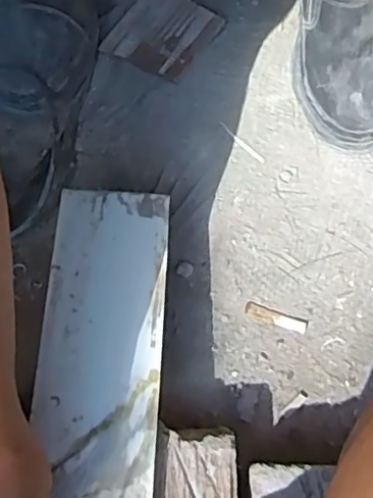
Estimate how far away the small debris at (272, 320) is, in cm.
54.1
